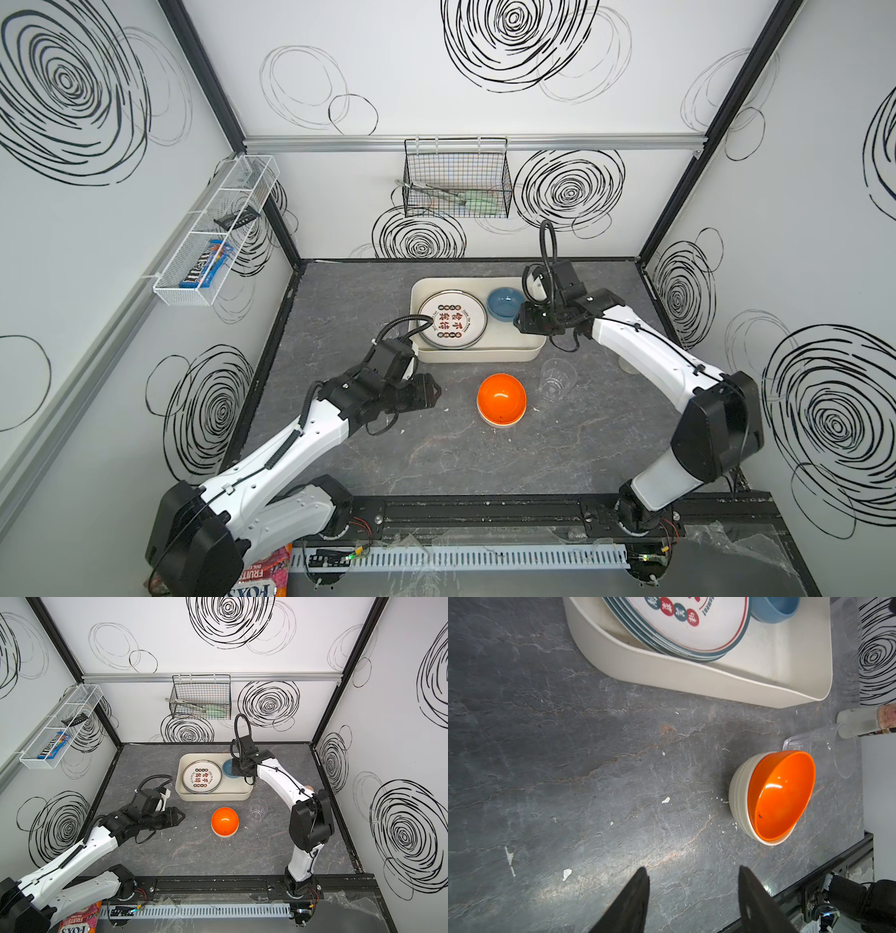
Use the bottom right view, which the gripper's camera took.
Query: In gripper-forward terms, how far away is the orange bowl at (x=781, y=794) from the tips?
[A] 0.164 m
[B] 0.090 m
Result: [A] 0.164 m
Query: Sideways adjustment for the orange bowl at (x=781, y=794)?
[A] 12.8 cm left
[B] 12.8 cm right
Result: [B] 12.8 cm right
